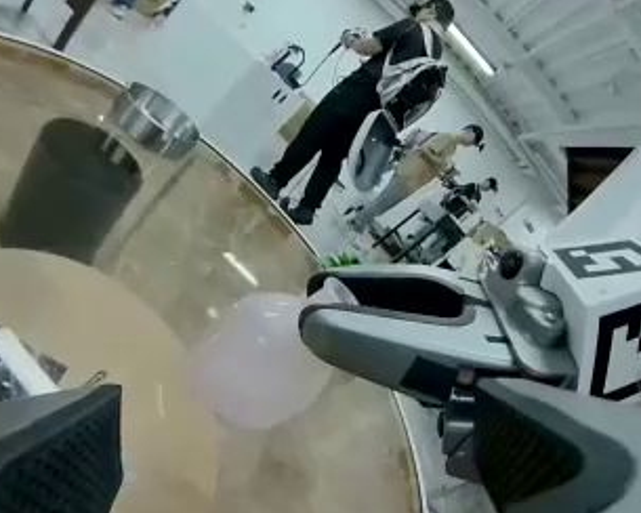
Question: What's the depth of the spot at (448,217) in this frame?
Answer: It's roughly 268.8 cm from the lens.

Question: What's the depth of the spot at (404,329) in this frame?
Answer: It's roughly 14.3 cm from the lens.

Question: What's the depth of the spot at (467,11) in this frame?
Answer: It's roughly 294.3 cm from the lens.

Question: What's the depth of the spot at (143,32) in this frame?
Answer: It's roughly 235.5 cm from the lens.

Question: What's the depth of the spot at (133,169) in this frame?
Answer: It's roughly 32.9 cm from the lens.

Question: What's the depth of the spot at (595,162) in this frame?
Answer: It's roughly 297.6 cm from the lens.

